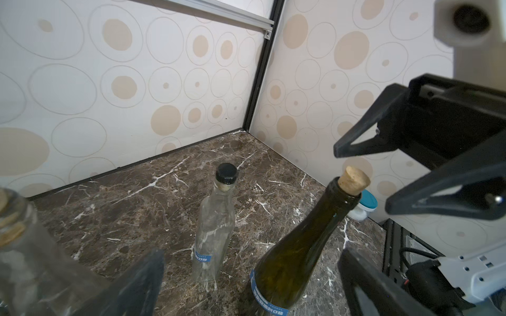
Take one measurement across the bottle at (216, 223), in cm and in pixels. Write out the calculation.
True size ≈ 5.6 cm
Endpoints: (198, 220), (234, 226)
Size in the image = √((234 − 198)² + (226 − 220)²) = 36 px
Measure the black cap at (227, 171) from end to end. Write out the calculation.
True size ≈ 2.8 cm
Endpoints: (224, 184), (229, 163)
Size in the image = √((229 − 224)² + (184 − 163)²) = 22 px
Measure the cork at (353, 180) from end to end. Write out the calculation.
True size ≈ 2.2 cm
Endpoints: (346, 192), (361, 170)
Size in the image = √((361 − 346)² + (192 − 170)²) = 27 px
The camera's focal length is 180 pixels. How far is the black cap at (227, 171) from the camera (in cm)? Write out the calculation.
Distance = focal length × true size / size in the image = 180 × 2.8 / 22 = 22.9 cm
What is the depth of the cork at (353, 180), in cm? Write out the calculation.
Distance = focal length × true size / size in the image = 180 × 2.2 / 27 = 14.7 cm
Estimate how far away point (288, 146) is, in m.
0.852
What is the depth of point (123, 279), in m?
0.071
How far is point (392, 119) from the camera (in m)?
0.173
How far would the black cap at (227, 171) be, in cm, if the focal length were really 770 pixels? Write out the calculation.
Distance = focal length × true size / size in the image = 770 × 2.8 / 22 = 98.0 cm
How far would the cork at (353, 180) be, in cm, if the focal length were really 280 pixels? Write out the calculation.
Distance = focal length × true size / size in the image = 280 × 2.2 / 27 = 22.8 cm
